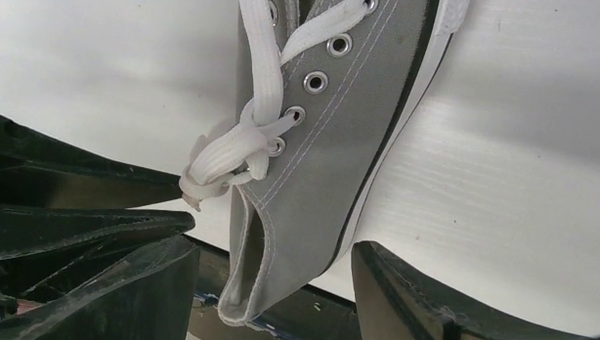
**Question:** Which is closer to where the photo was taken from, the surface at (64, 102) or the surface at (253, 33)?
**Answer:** The surface at (253, 33).

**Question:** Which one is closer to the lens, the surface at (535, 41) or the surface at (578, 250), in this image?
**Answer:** The surface at (535, 41).

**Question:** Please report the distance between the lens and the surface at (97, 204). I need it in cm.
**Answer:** Around 19.4 centimetres.

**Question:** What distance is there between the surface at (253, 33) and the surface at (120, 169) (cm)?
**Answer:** Around 8.6 centimetres.

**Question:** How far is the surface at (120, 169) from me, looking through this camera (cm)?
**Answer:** Around 18.5 centimetres.

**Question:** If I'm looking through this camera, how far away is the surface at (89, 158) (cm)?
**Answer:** Around 17.7 centimetres.

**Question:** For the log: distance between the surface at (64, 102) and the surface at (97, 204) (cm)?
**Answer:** Around 19.7 centimetres.

